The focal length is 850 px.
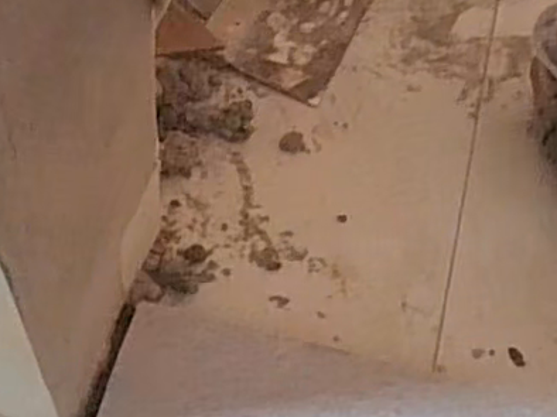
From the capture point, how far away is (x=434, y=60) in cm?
75.6

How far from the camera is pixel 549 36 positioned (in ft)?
2.20

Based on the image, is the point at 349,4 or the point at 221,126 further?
the point at 349,4

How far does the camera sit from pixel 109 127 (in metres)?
0.41

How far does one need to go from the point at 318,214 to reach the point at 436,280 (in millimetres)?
102

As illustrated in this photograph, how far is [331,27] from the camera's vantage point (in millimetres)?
757

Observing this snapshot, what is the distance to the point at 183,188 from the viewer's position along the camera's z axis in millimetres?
657

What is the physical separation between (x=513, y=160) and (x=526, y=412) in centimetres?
22.3

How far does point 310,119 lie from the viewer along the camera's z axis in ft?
2.32

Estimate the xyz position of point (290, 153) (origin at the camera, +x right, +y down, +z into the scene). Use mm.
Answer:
(9, -45, 688)

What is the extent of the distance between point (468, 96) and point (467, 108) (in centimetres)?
1.2

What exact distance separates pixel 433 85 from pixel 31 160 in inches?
19.51

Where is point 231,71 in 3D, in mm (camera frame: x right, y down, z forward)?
(-40, -117, 718)

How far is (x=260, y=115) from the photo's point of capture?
2.308ft

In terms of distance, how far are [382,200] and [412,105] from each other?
0.10 m

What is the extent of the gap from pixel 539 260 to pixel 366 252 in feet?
0.45

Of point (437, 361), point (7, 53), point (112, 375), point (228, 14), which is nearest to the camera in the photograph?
point (7, 53)

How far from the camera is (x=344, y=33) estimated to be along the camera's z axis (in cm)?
75.8

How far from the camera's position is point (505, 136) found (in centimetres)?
72.4

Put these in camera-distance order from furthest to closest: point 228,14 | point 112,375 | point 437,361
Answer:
point 228,14 > point 437,361 > point 112,375

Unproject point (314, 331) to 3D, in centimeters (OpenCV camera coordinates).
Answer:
(2.6, 8.8, 61.2)

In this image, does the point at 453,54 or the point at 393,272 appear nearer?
the point at 393,272

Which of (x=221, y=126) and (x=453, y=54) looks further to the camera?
(x=453, y=54)
